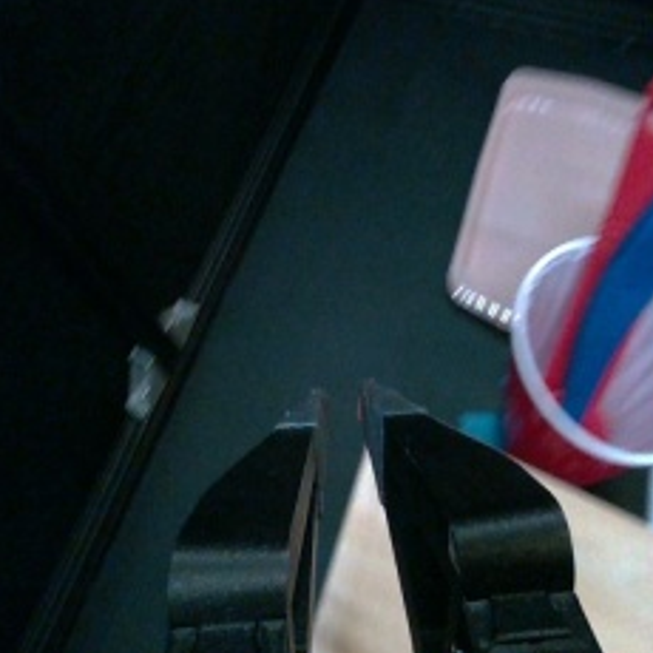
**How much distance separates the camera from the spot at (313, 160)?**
approx. 0.440 metres

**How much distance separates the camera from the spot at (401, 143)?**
approx. 0.435 metres

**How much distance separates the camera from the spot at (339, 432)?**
approx. 0.336 metres

